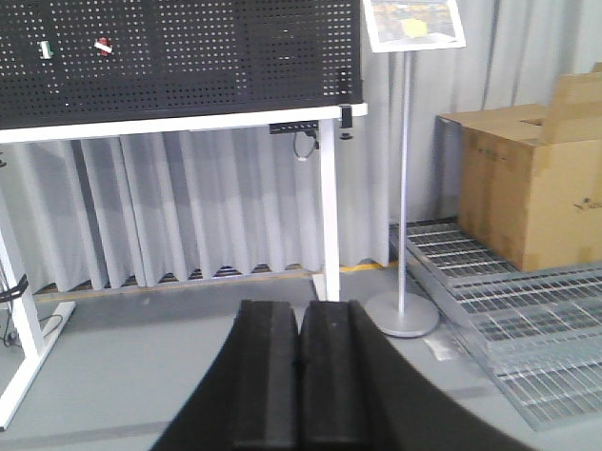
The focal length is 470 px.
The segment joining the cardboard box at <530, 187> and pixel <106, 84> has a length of 1.28 meters.
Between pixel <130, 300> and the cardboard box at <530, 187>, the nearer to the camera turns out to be the cardboard box at <530, 187>.
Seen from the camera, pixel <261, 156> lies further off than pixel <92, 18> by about 0.84 meters.
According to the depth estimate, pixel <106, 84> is 1.14 meters from the camera.
